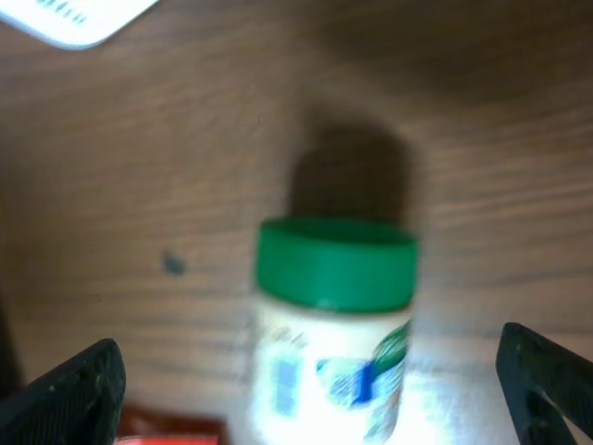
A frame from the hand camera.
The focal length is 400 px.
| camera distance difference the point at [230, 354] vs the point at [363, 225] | 41 millimeters. |
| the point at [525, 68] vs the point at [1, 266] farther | The point at [1, 266]. |
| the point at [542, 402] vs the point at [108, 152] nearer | The point at [542, 402]. |
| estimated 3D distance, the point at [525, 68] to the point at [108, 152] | 211 millimeters. |
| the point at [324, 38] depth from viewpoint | 188 millimeters. |
